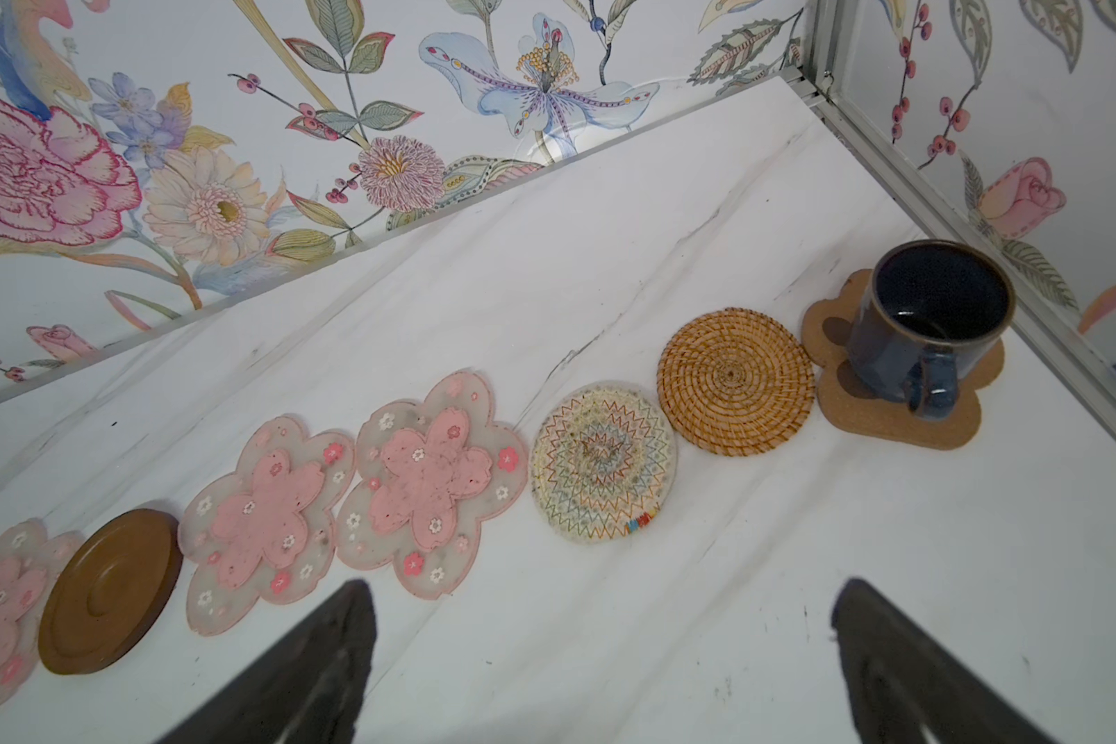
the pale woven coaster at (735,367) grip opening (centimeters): 10.5
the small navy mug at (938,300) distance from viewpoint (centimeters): 27.3
